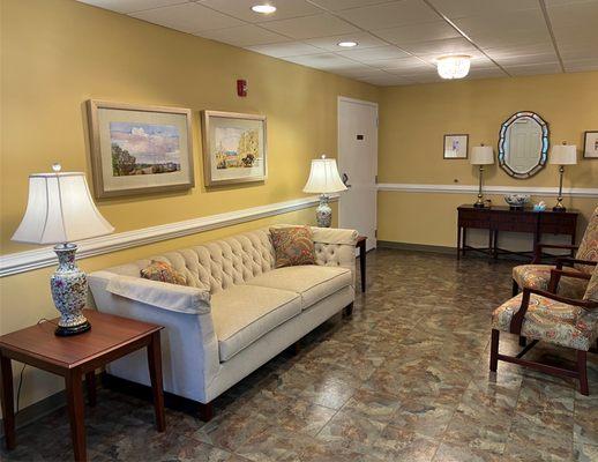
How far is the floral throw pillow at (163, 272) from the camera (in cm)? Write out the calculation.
Endpoints: (139, 272), (186, 280)
Actual span ≈ 28.4 cm
Span in the image = sqrt((186 - 139)^2 + (280 - 272)^2) = 48 px
Focal length ≈ 470 px
Distance from the camera = focal length * actual span / span in the image = 470 * 28.4 / 48 = 278.1 cm
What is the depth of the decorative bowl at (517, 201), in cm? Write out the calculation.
Endpoints: (504, 200), (529, 201)
Actual span ≈ 31.3 cm
Span in the image = sqrt((529 - 504)^2 + (201 - 200)^2) = 25 px
Distance from the camera = focal length * actual span / span in the image = 470 * 31.3 / 25 = 588.4 cm
